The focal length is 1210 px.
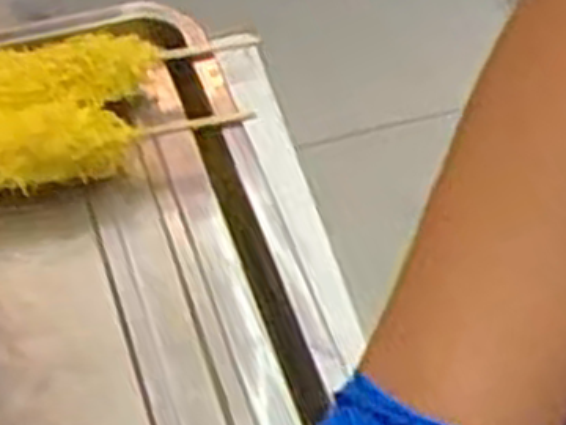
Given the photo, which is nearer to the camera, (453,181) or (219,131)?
(453,181)

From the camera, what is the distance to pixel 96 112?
59.6cm

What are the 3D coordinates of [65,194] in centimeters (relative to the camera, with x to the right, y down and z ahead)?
(-10.7, -0.9, 59.2)

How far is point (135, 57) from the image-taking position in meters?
0.624

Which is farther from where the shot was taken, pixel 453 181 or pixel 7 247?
pixel 7 247

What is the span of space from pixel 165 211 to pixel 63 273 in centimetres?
5.9

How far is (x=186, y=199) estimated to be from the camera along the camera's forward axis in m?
0.595

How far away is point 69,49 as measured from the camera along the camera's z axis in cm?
61.3

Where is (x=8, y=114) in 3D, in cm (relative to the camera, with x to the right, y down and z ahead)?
(-13.2, -4.7, 58.3)

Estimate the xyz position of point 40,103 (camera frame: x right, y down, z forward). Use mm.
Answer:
(-119, -53, 591)

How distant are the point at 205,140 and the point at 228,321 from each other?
0.343 feet

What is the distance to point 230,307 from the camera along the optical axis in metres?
0.556

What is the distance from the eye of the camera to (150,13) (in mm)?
654

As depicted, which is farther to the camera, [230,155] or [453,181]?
[230,155]

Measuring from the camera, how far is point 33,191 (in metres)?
0.586

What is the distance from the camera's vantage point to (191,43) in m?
0.642

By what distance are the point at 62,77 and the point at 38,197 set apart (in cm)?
6.1

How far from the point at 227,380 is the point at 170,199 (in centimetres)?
10.9

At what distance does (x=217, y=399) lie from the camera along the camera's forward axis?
20.42 inches

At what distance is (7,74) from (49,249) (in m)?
0.088
